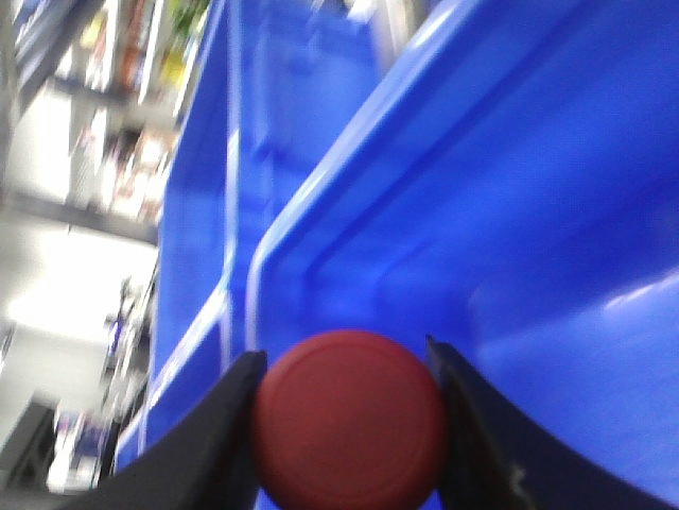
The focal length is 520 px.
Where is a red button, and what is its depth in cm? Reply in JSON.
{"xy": [350, 424], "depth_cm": 9.6}
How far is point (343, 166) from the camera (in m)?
0.222
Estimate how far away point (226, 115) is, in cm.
69.2
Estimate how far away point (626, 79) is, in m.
0.185
